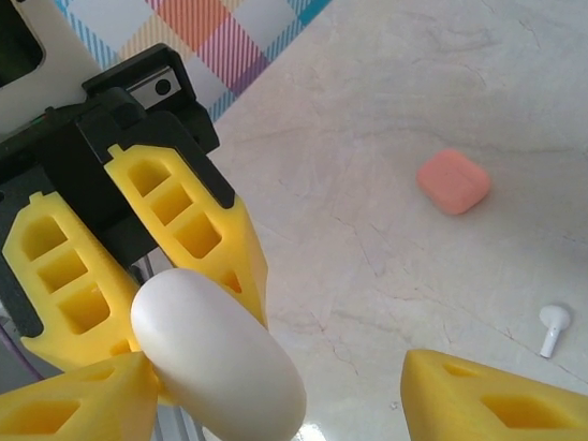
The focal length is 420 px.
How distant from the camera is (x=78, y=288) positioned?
10.2cm

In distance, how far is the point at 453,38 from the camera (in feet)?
1.520

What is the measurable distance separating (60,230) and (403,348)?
0.906 feet

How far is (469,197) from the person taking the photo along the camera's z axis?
338 mm

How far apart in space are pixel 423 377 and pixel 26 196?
0.109 meters

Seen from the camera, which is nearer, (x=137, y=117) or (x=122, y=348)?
(x=122, y=348)

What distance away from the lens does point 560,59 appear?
374mm

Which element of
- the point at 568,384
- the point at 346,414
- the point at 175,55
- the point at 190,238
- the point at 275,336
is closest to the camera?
the point at 190,238

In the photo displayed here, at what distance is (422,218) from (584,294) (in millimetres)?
130

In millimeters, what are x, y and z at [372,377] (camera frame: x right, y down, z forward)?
(60, 120, 327)

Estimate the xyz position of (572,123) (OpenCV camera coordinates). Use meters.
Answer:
(0.218, -0.076, 0.338)

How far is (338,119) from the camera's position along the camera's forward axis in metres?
0.504

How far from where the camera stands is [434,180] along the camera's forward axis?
36.1 centimetres

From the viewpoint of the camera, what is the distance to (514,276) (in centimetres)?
30.6

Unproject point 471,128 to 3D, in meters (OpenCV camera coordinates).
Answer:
(0.162, -0.084, 0.390)

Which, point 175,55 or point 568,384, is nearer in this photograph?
point 175,55

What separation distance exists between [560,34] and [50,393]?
0.467 meters

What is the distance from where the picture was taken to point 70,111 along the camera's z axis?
0.419ft

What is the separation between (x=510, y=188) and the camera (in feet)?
1.118

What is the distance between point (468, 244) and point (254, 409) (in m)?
0.296

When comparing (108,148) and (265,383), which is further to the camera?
(108,148)

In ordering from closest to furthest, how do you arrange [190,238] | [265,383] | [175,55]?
[265,383] → [190,238] → [175,55]

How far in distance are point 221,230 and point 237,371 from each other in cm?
4.2
